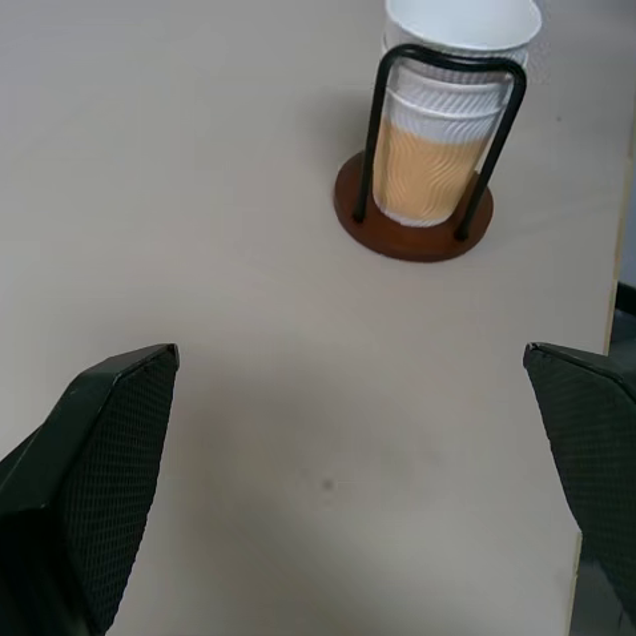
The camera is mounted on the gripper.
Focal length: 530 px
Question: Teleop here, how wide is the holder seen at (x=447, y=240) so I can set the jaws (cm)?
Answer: around 7.1 cm

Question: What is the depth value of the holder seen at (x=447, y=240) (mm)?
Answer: around 324 mm

